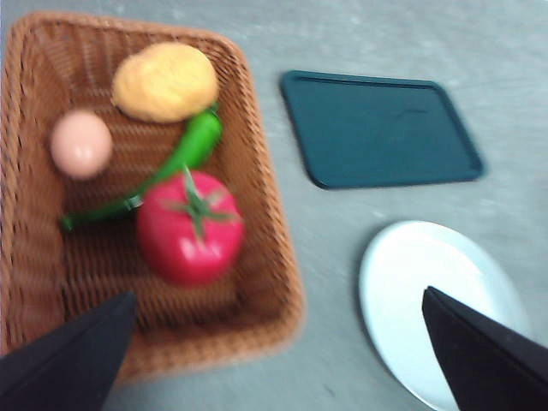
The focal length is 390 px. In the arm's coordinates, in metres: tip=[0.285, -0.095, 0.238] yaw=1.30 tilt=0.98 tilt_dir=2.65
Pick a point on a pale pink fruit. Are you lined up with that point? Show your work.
Pale pink fruit: pixel (80, 144)
Where the gripper would land if lowered straight down: (195, 396)
Error right in the image ≈ -0.115 m
Error up in the image ≈ 0.164 m
Image right, in the arm's axes = (cos(yaw), sin(yaw)) = (cos(1.30), sin(1.30)) = (0.267, 0.964)
Image up, in the arm's axes = (-sin(yaw), cos(yaw)) = (-0.964, 0.267)
Move = error right * image right + error up * image up = -0.115 * (0.267, 0.964) + 0.164 * (-0.964, 0.267) = (-0.189, -0.067) m
Target = tip + move = (0.285, -0.095) + (-0.189, -0.067) = (0.096, -0.162) m
Distance to move = sqrt((-0.189)^2 + (-0.067)^2) = 0.201 m
Lined up (within 0.02 m)? 0.201 >= 0.02, so no
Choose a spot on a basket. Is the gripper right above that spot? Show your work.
Basket: pixel (261, 183)
Where the gripper would land if lowered straight down: (195, 396)
Error right in the image ≈ 0.027 m
Error up in the image ≈ 0.152 m
Image right, in the arm's axes = (cos(yaw), sin(yaw)) = (cos(1.30), sin(1.30)) = (0.267, 0.964)
Image up, in the arm's axes = (-sin(yaw), cos(yaw)) = (-0.964, 0.267)
Move = error right * image right + error up * image up = 0.027 * (0.267, 0.964) + 0.152 * (-0.964, 0.267) = (-0.139, 0.067) m
Target = tip + move = (0.285, -0.095) + (-0.139, 0.067) = (0.146, -0.028) m
Distance to move = sqrt((-0.139)^2 + 0.067^2) = 0.154 m
Lined up (within 0.02 m)? 0.154 >= 0.02, so no
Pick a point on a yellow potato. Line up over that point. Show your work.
Yellow potato: pixel (164, 81)
Where the gripper would land if lowered straight down: (195, 396)
Error right in the image ≈ -0.063 m
Error up in the image ≈ 0.226 m
Image right, in the arm's axes = (cos(yaw), sin(yaw)) = (cos(1.30), sin(1.30)) = (0.267, 0.964)
Image up, in the arm's axes = (-sin(yaw), cos(yaw)) = (-0.964, 0.267)
Move = error right * image right + error up * image up = -0.063 * (0.267, 0.964) + 0.226 * (-0.964, 0.267) = (-0.235, 0.000) m
Target = tip + move = (0.285, -0.095) + (-0.235, 0.000) = (0.050, -0.095) m
Distance to move = sqrt((-0.235)^2 + 0.000^2) = 0.235 m
Lined up to begin with (within 0.02 m)? 0.235 >= 0.02, so no
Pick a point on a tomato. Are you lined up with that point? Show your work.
Tomato: pixel (190, 226)
Where the gripper would land if lowered straight down: (195, 396)
Error right in the image ≈ -0.026 m
Error up in the image ≈ 0.093 m
Image right, in the arm's axes = (cos(yaw), sin(yaw)) = (cos(1.30), sin(1.30)) = (0.267, 0.964)
Image up, in the arm's axes = (-sin(yaw), cos(yaw)) = (-0.964, 0.267)
Move = error right * image right + error up * image up = -0.026 * (0.267, 0.964) + 0.093 * (-0.964, 0.267) = (-0.097, 0.000) m
Target = tip + move = (0.285, -0.095) + (-0.097, 0.000) = (0.188, -0.095) m
Distance to move = sqrt((-0.097)^2 + 0.000^2) = 0.097 m
Lined up (within 0.02 m)? 0.097 >= 0.02, so no
